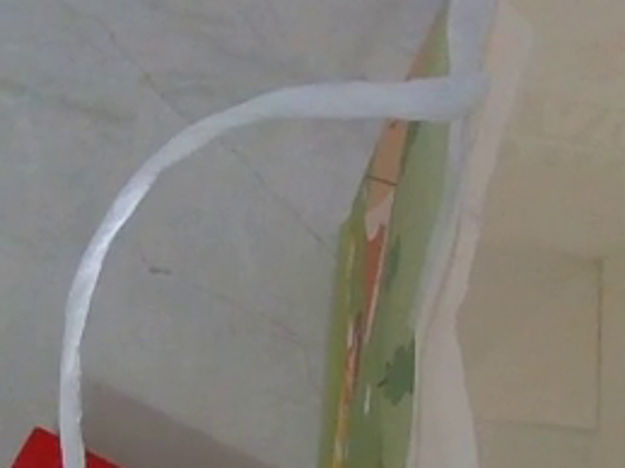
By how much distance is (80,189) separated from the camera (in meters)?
0.381

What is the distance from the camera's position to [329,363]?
1.180ft

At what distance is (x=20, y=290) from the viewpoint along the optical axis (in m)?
0.368

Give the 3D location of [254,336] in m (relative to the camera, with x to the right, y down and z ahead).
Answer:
(-0.022, 0.040, 0.370)

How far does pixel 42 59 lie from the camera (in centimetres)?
39.6

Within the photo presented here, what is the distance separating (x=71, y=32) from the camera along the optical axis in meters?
0.400

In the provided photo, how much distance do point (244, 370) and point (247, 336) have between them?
1.3 cm

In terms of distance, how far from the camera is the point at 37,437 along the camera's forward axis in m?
0.323

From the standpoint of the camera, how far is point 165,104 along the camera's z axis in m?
0.394

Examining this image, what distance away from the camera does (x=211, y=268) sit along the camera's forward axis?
37.6 centimetres

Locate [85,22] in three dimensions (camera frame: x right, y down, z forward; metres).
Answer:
(-0.093, -0.087, 0.402)

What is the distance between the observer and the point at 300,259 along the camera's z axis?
1.246ft

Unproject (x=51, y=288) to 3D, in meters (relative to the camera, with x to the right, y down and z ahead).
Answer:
(-0.098, 0.021, 0.369)

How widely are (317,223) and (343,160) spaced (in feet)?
0.096

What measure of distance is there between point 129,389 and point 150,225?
6.5 centimetres

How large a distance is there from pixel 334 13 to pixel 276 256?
11.2 cm
